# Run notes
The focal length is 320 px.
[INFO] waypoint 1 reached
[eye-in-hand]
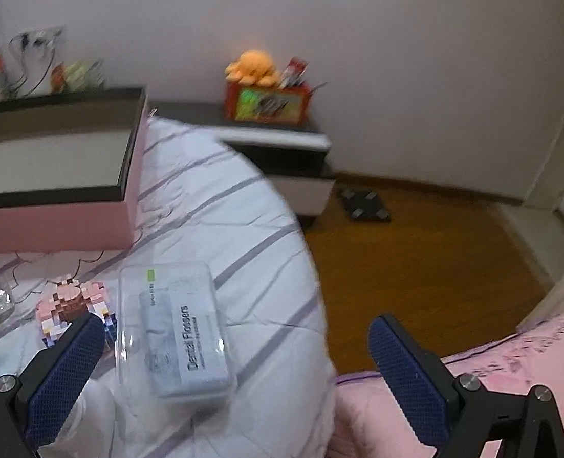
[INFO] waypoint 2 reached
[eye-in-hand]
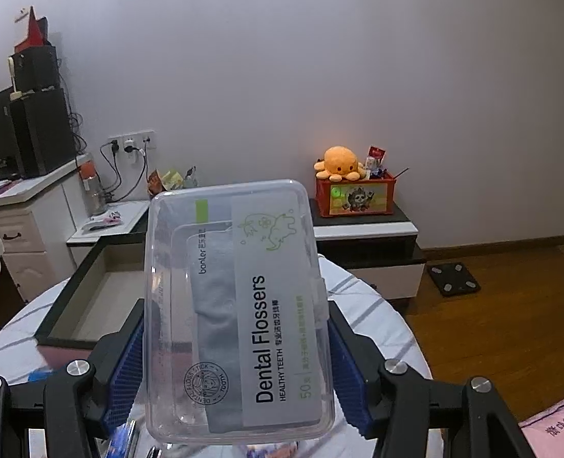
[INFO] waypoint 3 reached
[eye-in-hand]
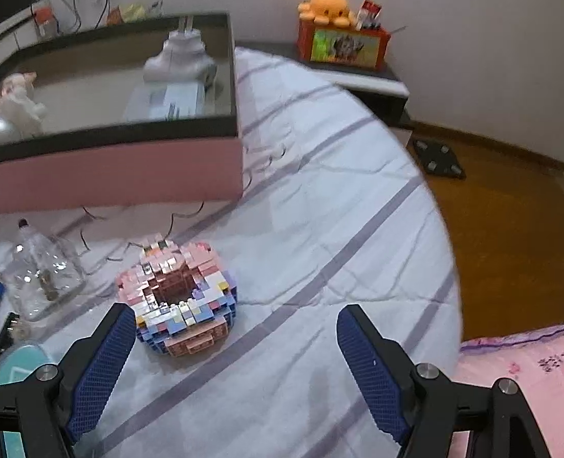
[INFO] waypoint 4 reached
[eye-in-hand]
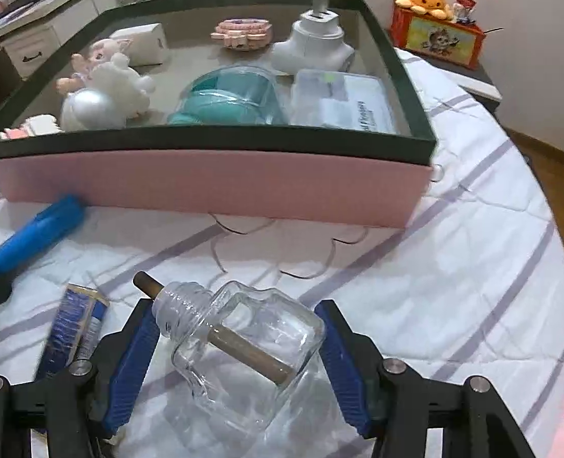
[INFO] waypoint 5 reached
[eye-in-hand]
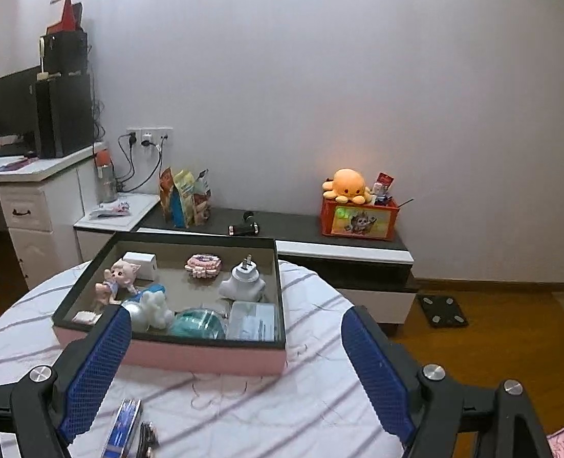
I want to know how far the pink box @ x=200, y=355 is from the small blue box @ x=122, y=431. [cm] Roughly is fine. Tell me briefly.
Estimated: 10 centimetres.
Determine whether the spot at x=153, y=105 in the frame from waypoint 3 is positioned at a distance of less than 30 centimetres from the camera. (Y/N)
Y.
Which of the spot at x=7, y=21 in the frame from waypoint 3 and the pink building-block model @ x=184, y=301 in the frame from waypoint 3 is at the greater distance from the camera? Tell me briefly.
I'd go with the spot at x=7, y=21 in the frame from waypoint 3.
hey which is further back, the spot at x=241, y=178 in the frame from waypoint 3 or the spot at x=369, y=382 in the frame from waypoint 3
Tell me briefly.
The spot at x=241, y=178 in the frame from waypoint 3 lies farther out.
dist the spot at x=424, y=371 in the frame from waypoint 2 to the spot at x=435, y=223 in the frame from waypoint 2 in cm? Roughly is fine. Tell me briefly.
Best guess: 125 centimetres.
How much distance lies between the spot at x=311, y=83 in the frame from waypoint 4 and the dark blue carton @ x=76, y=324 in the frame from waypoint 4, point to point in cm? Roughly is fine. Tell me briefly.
Close to 15 centimetres.
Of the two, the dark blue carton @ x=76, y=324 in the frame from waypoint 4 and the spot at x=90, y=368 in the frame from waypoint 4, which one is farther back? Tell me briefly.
The dark blue carton @ x=76, y=324 in the frame from waypoint 4 is farther.
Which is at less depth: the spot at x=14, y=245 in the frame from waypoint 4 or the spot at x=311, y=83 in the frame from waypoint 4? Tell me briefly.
The spot at x=14, y=245 in the frame from waypoint 4 is closer.
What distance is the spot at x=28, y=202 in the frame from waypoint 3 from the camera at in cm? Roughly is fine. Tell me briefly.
The depth is 13 centimetres.
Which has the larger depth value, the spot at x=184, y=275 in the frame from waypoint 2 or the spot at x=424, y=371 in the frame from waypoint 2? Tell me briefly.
The spot at x=424, y=371 in the frame from waypoint 2.
